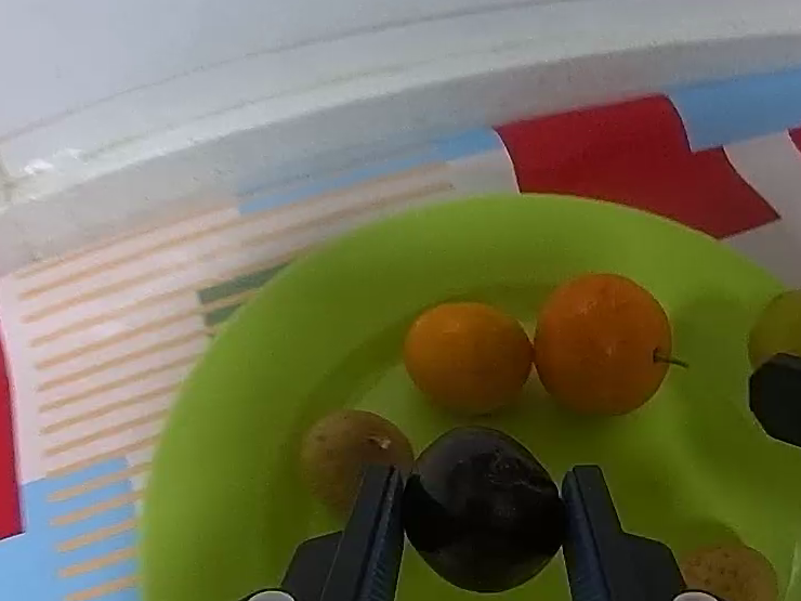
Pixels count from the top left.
If a wiper moved leftward across the whole photo, which would it pass later, the brown fruit at (341, 442) or the dark plum at (486, 515)? -> The brown fruit
In a depth image where larger numbers mean farther from the camera, which would have the smaller value, the brown fruit at (341, 442) or the dark plum at (486, 515)? -> The dark plum
In a horizontally mirrored copy of this shot, the dark plum at (486, 515) sits on which side of the brown fruit at (341, 442), left or right? -> Left
